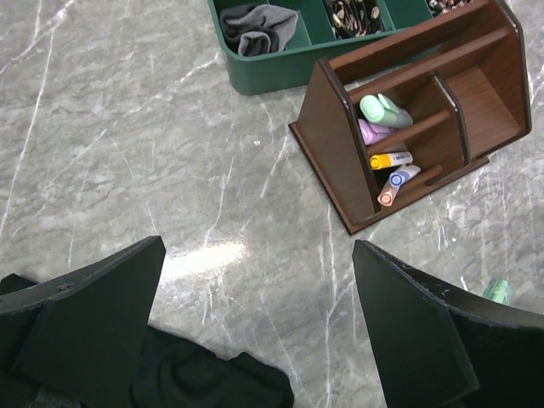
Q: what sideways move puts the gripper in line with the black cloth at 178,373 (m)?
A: From here, 0.081 m left.
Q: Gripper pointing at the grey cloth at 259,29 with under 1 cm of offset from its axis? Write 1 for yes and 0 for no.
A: 0
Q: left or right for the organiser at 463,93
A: Right, as far as I can tell.
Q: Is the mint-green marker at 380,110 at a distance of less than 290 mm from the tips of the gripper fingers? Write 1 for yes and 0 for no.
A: 1
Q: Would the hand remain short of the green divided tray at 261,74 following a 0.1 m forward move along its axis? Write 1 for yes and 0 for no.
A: 1
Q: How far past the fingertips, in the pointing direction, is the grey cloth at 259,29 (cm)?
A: Estimated 27.5 cm.
